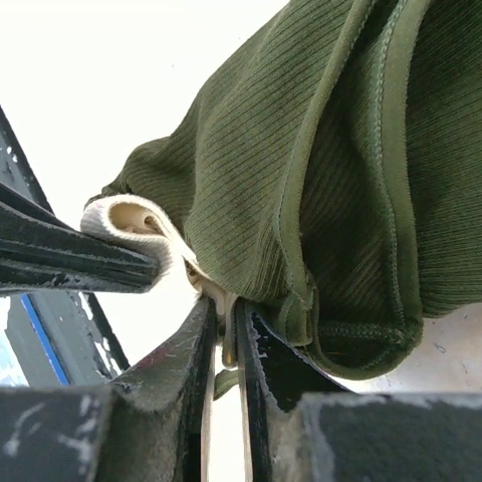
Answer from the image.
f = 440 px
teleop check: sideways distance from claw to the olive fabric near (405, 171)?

right: 1.4 inches

